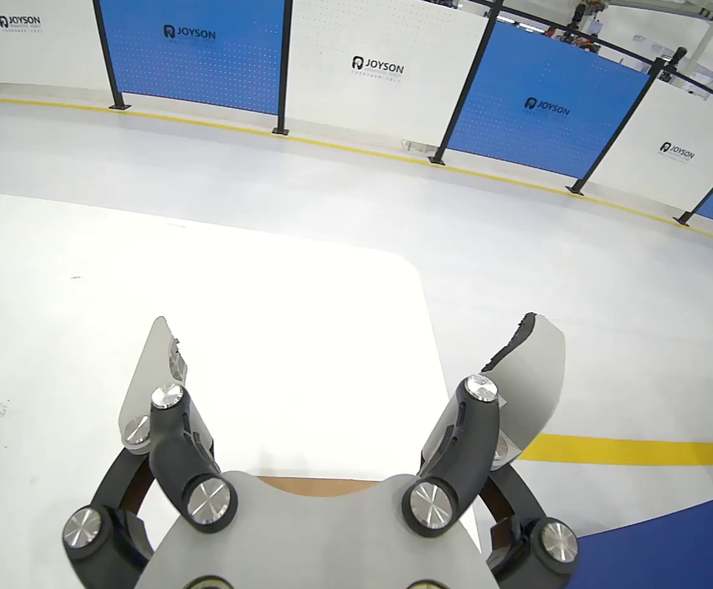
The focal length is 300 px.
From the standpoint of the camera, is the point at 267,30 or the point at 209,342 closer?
the point at 209,342

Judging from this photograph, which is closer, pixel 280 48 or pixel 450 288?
pixel 450 288

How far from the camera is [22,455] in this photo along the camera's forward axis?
0.198m

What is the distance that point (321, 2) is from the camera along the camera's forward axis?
203.4 cm

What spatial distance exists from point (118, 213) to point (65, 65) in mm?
3187

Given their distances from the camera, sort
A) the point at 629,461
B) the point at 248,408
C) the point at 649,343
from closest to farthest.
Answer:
the point at 248,408 → the point at 629,461 → the point at 649,343

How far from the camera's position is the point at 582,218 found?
8.430 feet

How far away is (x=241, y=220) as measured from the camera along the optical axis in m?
1.597

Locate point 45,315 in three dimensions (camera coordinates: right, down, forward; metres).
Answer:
(-0.323, 0.021, 0.281)

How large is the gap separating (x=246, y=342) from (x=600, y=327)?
6.190 ft

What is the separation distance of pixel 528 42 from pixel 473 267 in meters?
1.907

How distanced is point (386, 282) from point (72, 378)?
34.9 cm

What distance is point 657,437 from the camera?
1.199 m

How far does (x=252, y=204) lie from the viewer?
1726 mm

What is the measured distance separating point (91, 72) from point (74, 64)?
136mm

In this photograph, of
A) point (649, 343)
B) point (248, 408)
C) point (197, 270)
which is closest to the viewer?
point (248, 408)

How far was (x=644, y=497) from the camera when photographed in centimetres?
102.5

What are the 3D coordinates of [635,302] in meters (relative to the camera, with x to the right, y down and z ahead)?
(1.665, 0.049, 1.825)

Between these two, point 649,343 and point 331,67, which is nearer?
point 649,343

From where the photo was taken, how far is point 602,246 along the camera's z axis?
89.27 inches

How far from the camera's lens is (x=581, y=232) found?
93.52 inches

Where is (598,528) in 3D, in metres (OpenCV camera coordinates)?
(0.796, 0.768, 0.958)

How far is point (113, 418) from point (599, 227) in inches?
127.09
